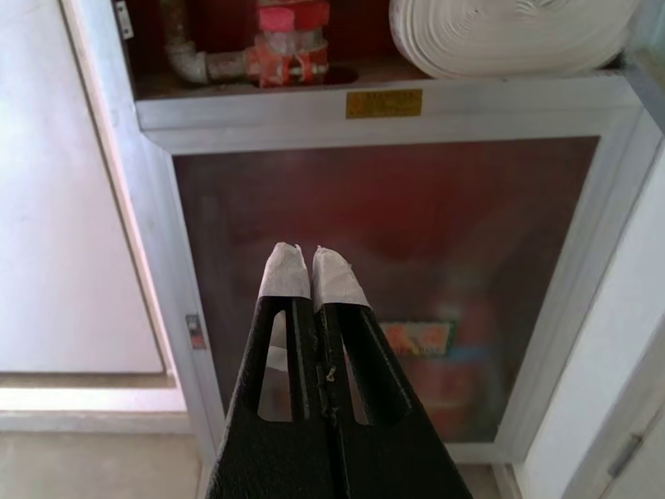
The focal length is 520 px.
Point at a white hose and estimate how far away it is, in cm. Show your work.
Pixel: (464, 36)
Edges: (393, 37), (627, 37)
Apparent size = 627 - 393 = 234 px
True size: about 26.4 cm
Distance from the camera = focal length * true size / apparent size = 520 * 26.4 / 234 = 58.7 cm
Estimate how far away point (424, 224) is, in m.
0.738
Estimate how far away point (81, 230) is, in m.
1.048
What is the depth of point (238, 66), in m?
0.691
